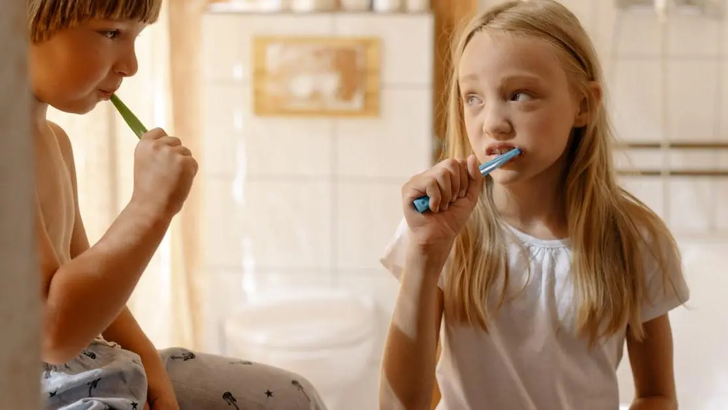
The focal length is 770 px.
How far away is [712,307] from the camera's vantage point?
2.09 meters

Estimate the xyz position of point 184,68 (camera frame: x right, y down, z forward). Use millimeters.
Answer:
(-506, -385, 2170)

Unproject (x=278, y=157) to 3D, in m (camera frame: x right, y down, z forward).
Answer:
(-0.24, -0.13, 2.11)

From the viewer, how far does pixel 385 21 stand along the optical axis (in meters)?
2.05

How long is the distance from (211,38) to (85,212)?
769mm

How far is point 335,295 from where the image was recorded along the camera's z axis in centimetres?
209

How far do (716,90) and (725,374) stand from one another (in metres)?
0.78

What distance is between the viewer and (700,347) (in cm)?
209

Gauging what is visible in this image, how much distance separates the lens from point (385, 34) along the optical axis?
205 cm

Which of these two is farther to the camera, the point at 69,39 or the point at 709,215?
the point at 709,215

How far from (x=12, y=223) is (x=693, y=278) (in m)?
2.09

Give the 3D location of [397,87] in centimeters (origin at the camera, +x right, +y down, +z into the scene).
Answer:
(9, -32, 206)

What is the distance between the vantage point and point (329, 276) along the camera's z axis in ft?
7.05

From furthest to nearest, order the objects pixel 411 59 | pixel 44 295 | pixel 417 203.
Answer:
pixel 411 59
pixel 417 203
pixel 44 295

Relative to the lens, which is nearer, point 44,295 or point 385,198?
point 44,295

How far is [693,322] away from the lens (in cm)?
209

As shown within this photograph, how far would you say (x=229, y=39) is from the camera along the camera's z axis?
6.86ft

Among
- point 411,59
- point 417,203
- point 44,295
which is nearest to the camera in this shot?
point 44,295

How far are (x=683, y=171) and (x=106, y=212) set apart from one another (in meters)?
1.51

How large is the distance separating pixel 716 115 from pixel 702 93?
0.07 meters

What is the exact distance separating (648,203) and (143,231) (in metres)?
1.80

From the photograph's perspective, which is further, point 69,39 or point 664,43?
point 664,43

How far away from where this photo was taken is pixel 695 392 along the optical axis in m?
2.08
